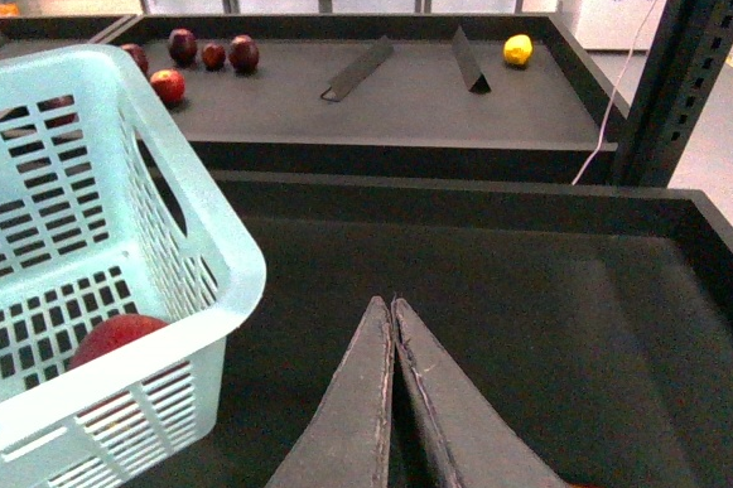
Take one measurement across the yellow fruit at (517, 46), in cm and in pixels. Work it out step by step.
Physical size: about 8.2 cm
Endpoints: (517, 34), (517, 68)
Apparent size = 68 - 34 = 34 px
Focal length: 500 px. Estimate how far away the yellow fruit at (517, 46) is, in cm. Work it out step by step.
Distance = focal length * physical size / apparent size = 500 * 8.2 / 34 = 120.6 cm
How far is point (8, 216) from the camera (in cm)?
40.0
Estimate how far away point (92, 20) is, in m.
1.424
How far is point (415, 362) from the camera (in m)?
0.078
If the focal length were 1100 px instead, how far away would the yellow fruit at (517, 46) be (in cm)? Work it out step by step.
Distance = focal length * physical size / apparent size = 1100 * 8.2 / 34 = 265.3 cm
